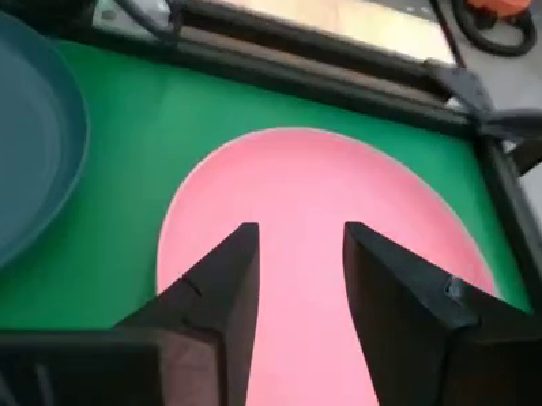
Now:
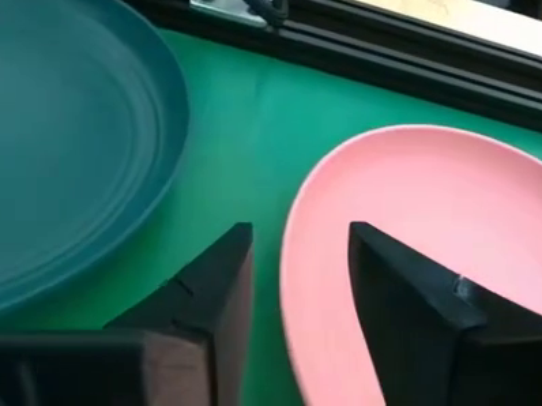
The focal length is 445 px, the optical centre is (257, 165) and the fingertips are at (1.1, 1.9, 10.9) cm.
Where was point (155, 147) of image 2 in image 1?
[60, 157]
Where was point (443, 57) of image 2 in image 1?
[324, 58]
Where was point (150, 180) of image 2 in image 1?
[56, 187]
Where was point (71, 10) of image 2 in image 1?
out of view
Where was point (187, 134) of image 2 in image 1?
[85, 147]
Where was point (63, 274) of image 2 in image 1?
out of view
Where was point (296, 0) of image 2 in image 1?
[195, 11]
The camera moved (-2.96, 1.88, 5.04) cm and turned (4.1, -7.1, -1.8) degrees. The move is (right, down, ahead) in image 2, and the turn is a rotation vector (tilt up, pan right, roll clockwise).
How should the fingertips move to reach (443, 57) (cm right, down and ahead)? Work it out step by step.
Match in image 1: (324, 58)
Lens distortion: small
With the camera's turn undone = (324, 58) rotated by (-4.1, 7.1, 1.8) degrees = (383, 92)
Shift in x = 383 - 443 = -60 px
Pixels from centre = 383 - 257 = 126 px
Depth = (focal length * move right - pixels from centre * move ahead) / shift = (445 * (-2.96) - 126 * 5.04) / (-60) = (-1317.2 - 635.04) / (-60) = -1952.24 / (-60) = 32.5 cm
Right of the camera = (x - centre x) * depth / focal length = (443 - 257) * 32.5 / 445 = 13.6 cm
Down from the camera = (y - centre y) * depth / focal length = (57 - 165) * 32.5 / 445 = -7.9 cm
From the fingertips = (right, down, depth) - fingertips = (13.6, -7.9, 32.5) - (1.1, 1.9, 10.9) = (12.5, -9.8, 21.6) cm
Between the fingers? no
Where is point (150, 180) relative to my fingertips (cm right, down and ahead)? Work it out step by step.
Match in image 1: (56, 187)
Lens distortion: small
With the camera's turn undone = (56, 187) rotated by (-4.1, 7.1, 1.8) degrees = (117, 212)
Shift in x = 117 - 150 = -33 px
Pixels from centre = 117 - 257 = -140 px
Depth = (focal length * move right - pixels from centre * move ahead) / shift = (445 * (-2.96) - (-140) * 5.04) / (-33) = (-1317.2 - (-705.6)) / (-33) = -611.6 / (-33) = 18.5 cm
Right of the camera = (x - centre x) * depth / focal length = (150 - 257) * 18.5 / 445 = -4.4 cm
Down from the camera = (y - centre y) * depth / focal length = (180 - 165) * 18.5 / 445 = 0.6 cm
From the fingertips = (right, down, depth) - fingertips = (-4.4, 0.6, 18.5) - (1.1, 1.9, 10.9) = (-5.5, -1.3, 7.6) cm
Between the fingers? no
